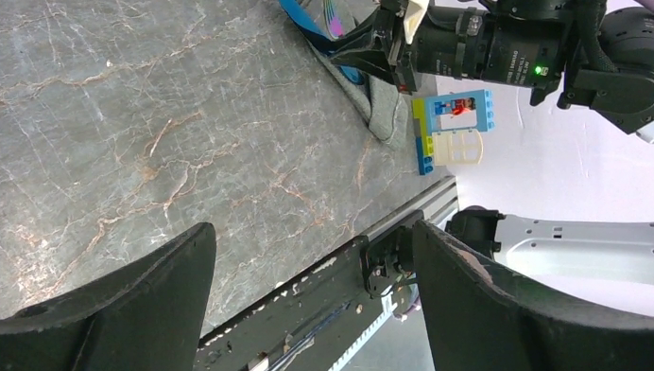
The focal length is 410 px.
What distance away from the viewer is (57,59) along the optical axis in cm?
23.8

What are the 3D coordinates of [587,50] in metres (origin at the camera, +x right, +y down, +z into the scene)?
(0.182, -0.094, 0.285)

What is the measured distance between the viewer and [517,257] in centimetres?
47.8

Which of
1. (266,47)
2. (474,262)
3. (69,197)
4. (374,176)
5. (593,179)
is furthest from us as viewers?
(593,179)

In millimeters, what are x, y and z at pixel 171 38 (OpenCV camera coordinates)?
(-118, -112, 304)

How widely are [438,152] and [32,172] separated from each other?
0.570 meters

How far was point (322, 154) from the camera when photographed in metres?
0.462

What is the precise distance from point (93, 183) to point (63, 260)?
5.0 cm

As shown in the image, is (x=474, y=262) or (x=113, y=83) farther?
(x=113, y=83)

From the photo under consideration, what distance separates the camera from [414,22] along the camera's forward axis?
0.297m

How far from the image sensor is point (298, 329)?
0.417 m

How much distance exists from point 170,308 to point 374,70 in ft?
1.169

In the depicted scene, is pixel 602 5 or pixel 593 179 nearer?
pixel 602 5

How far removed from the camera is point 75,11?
0.811ft

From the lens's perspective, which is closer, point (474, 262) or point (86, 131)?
point (474, 262)

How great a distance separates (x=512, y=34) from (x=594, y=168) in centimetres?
51.7

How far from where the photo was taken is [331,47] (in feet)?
1.362

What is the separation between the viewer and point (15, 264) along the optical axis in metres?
0.219

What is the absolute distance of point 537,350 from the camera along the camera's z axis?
65mm

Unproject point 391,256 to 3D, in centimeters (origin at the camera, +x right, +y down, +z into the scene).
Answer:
(8.9, 9.8, 56.6)

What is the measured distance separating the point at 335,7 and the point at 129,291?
43.7cm

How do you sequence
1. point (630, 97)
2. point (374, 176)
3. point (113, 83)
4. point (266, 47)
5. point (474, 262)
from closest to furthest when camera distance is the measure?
point (474, 262) → point (113, 83) → point (630, 97) → point (266, 47) → point (374, 176)

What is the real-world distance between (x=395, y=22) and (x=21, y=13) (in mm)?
249
